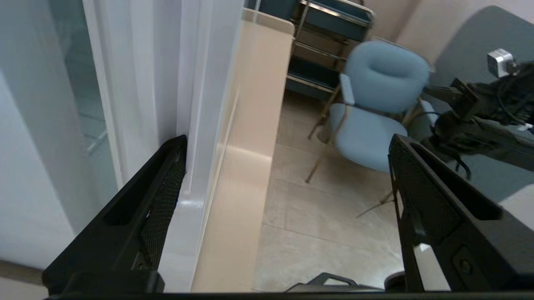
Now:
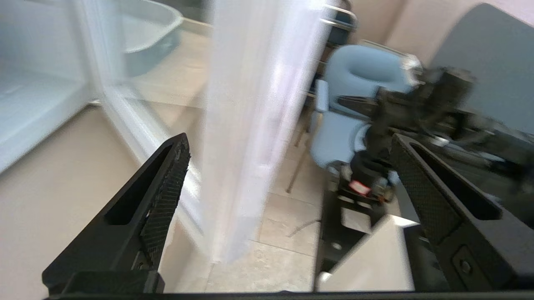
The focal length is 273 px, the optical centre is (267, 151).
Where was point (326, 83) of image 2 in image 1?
[348, 78]
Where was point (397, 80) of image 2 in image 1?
[413, 76]
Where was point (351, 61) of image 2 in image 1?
[372, 57]
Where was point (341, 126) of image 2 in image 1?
[365, 120]
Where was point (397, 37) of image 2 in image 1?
[408, 34]
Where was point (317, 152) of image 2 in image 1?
[344, 144]
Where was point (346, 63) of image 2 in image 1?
[368, 58]
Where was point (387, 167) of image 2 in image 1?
[461, 151]
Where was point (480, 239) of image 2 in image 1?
on the gripper
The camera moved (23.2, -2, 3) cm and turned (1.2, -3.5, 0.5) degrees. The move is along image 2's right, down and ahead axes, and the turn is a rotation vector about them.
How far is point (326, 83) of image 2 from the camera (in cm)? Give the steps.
Match in image 1: (348, 78)
Lens distortion: small
Corrected for the turn = (348, 78) rotated by (-1.2, 3.5, -0.5) degrees = (365, 82)
Shift in x = 365 − 326 = 39 px
Pixels from centre = 365 − 267 = 98 px
Depth = (focal length × move right − pixels from centre × move ahead) / shift = (273 × 23.2 − 98 × 3) / 39 = (6333.6 − 294) / 39 = 6039.6 / 39 = 154.9 cm
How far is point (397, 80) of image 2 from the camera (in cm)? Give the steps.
Match in image 1: (413, 76)
Lens distortion: small
Corrected for the turn = (413, 76) rotated by (-1.2, 3.5, -0.5) degrees = (434, 78)
Shift in x = 434 − 397 = 37 px
Pixels from centre = 434 − 267 = 167 px
Depth = (focal length × move right − pixels from centre × move ahead) / shift = (273 × 23.2 − 167 × 3) / 37 = (6333.6 − 501) / 37 = 5832.6 / 37 = 157.6 cm
